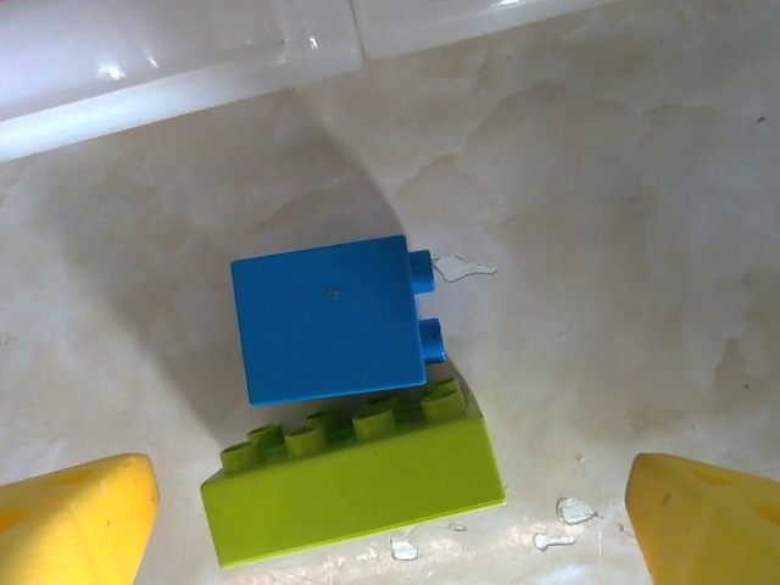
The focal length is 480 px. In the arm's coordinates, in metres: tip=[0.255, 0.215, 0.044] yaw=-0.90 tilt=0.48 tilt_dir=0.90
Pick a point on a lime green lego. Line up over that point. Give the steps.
Lime green lego: at (354, 488)
Where the gripper would land: (396, 467)
Offset right in the image: about -0.009 m
Offset up in the image: about -0.005 m
Image right, in the arm's axes = (cos(yaw), sin(yaw)) = (cos(-0.90), sin(-0.90)) = (0.622, -0.783)
Image up, in the arm's axes = (-sin(yaw), cos(yaw)) = (0.783, 0.622)
Move = offset right * image right + offset up * image up = -0.009 * (0.622, -0.783) + (-0.005) * (0.783, 0.622) = (-0.010, 0.004) m
Goal = tip + move = (0.255, 0.215) + (-0.010, 0.004) = (0.245, 0.219) m
Distance to move = sqrt((-0.010)^2 + 0.004^2) = 0.011 m
Lined up to begin with (within 0.02 m)? 0.011 < 0.02, so yes
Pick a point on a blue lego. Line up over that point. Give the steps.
Blue lego: at (326, 321)
Where the gripper would land: (396, 467)
Offset right in the image: about -0.015 m
Offset up in the image: about 0.031 m
Image right, in the arm's axes = (cos(yaw), sin(yaw)) = (cos(-0.90), sin(-0.90)) = (0.622, -0.783)
Image up, in the arm's axes = (-sin(yaw), cos(yaw)) = (0.783, 0.622)
Move = offset right * image right + offset up * image up = -0.015 * (0.622, -0.783) + 0.031 * (0.783, 0.622) = (0.015, 0.031) m
Goal = tip + move = (0.255, 0.215) + (0.015, 0.031) = (0.270, 0.246) m
Distance to move = sqrt(0.015^2 + 0.031^2) = 0.034 m
Lined up to begin with (within 0.02 m)? 0.034 >= 0.02, so no
